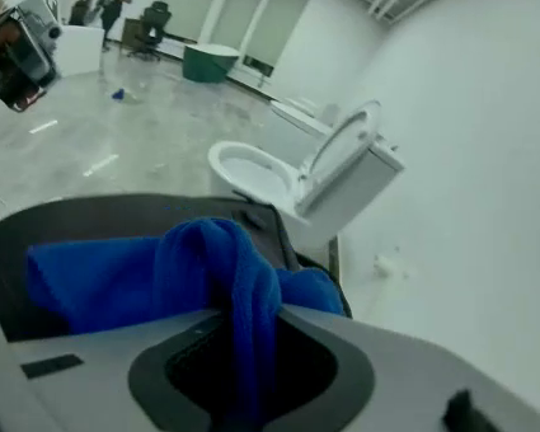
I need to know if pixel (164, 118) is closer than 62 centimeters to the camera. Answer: No.
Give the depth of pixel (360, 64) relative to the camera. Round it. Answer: 264 centimeters.
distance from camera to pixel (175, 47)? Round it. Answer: 276 centimeters.
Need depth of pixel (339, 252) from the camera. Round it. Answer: 112 centimeters.
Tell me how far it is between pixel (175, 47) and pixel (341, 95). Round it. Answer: 335 centimeters.
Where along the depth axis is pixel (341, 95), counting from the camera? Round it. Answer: 305 centimeters.
